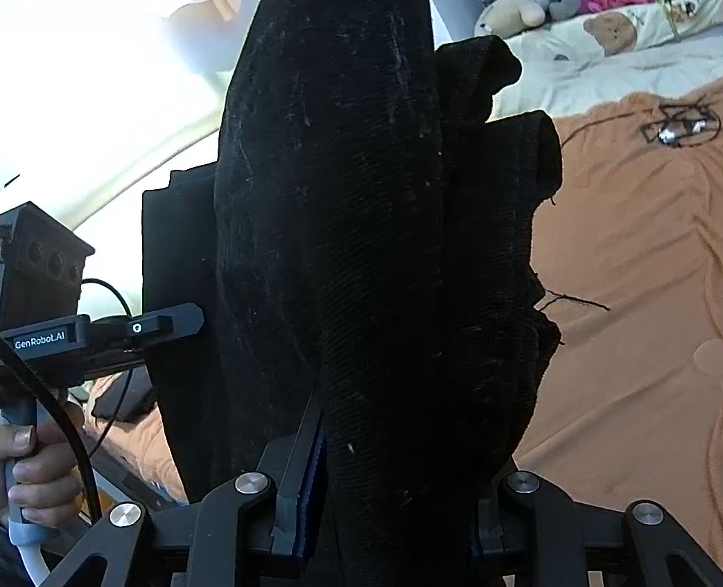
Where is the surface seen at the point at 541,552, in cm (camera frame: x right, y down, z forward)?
(3.1, 4.5, 6.0)

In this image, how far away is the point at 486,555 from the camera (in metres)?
0.07

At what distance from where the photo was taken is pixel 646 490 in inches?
5.72

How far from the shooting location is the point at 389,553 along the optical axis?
79mm

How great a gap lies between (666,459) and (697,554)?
0.431 feet

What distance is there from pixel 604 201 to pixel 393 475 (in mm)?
379

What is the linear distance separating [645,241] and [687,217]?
4.9 centimetres

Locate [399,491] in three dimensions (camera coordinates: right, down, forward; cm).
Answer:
(0.7, 4.0, 8.0)

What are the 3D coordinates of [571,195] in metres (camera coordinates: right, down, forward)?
(0.214, -0.101, 0.397)

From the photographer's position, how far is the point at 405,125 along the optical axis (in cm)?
7.4

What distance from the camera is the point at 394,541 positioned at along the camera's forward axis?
0.08 m

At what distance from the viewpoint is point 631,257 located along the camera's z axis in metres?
0.29

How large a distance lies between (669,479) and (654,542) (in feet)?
0.41

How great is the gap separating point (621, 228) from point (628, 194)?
58 mm

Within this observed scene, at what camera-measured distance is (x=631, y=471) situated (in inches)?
6.18

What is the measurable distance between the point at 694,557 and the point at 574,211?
0.38m

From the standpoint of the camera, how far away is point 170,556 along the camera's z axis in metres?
0.07

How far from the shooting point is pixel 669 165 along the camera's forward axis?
0.34m
